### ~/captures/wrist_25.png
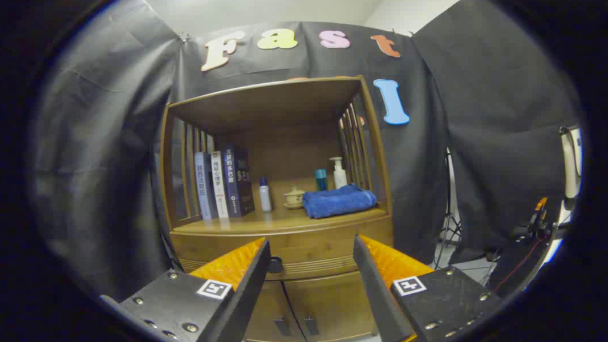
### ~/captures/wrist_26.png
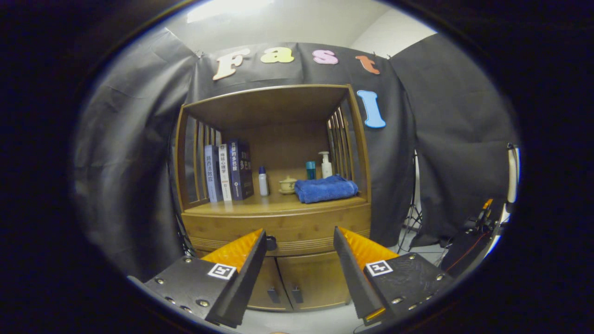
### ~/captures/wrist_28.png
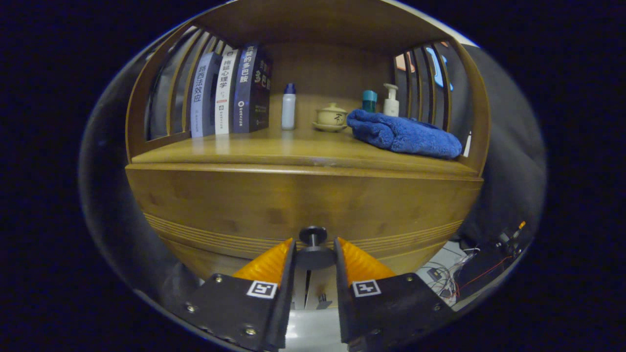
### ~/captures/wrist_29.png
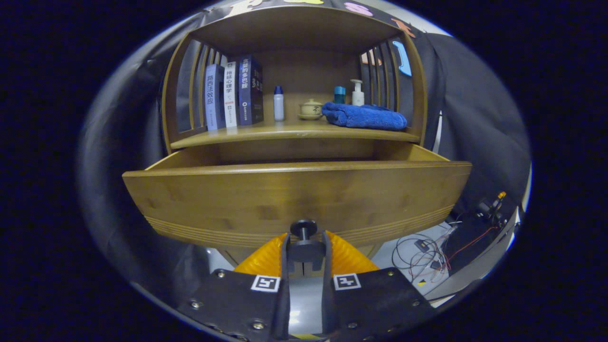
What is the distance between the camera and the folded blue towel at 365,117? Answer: 28.3 cm
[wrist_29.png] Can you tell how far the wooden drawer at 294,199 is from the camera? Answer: 14.3 cm
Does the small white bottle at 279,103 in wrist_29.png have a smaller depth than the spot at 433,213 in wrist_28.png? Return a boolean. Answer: false
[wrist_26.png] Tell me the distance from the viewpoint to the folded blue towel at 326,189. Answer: 42.6 cm
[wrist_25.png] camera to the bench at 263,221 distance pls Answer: 46.8 cm
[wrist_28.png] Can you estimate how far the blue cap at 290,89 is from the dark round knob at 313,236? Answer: 36.6 cm
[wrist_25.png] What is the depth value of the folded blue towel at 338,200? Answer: 44.5 cm
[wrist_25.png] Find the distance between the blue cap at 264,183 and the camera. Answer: 65.9 cm
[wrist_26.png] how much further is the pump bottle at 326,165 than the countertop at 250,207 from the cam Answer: 23.1 cm
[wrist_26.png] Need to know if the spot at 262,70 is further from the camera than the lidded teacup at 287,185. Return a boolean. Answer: true
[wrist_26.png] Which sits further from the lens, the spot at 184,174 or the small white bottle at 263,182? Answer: the small white bottle at 263,182
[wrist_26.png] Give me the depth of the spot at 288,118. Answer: 64.7 cm
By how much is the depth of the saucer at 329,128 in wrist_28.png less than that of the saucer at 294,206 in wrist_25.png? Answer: 27.9 cm
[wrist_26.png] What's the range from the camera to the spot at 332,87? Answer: 39.9 cm
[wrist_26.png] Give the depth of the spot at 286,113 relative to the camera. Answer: 58.6 cm
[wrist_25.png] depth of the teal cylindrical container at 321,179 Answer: 67.3 cm
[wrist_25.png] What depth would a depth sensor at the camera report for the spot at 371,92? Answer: 86.5 cm
